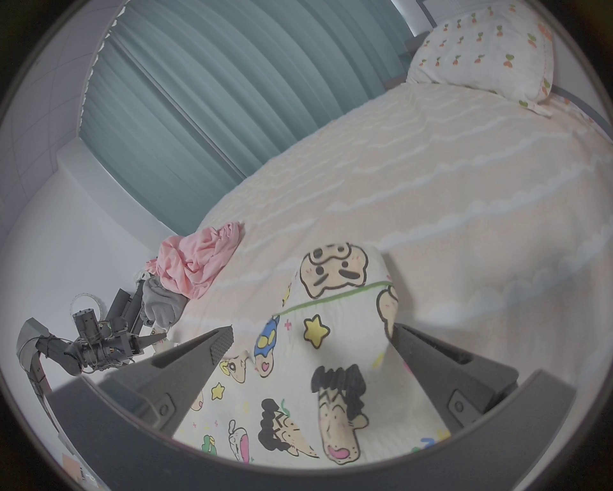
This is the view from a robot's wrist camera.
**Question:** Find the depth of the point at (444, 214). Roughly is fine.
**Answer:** About 12cm.

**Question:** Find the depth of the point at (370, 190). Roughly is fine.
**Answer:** About 21cm.

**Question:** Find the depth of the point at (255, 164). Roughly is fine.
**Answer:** About 130cm.

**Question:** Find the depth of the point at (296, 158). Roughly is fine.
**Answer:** About 58cm.

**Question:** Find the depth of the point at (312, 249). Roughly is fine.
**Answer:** About 20cm.

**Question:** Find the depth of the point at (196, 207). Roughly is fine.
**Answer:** About 167cm.

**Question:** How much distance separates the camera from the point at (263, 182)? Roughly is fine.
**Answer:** About 64cm.

